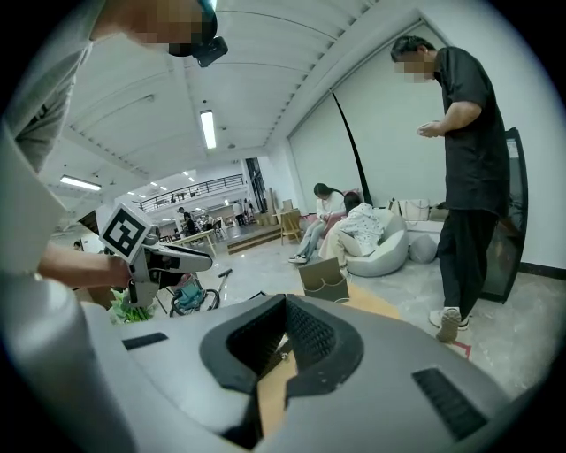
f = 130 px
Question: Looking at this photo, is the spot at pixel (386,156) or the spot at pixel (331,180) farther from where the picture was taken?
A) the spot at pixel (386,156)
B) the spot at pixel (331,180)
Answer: B)

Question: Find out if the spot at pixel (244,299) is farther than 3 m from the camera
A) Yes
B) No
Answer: B)

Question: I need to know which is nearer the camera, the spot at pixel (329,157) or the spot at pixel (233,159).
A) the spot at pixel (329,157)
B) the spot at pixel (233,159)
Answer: A)

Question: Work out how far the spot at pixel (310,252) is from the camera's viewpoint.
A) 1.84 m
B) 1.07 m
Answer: A)

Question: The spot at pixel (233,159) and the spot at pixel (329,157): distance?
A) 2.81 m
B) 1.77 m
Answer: A)

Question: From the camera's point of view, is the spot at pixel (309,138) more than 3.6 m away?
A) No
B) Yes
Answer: A)

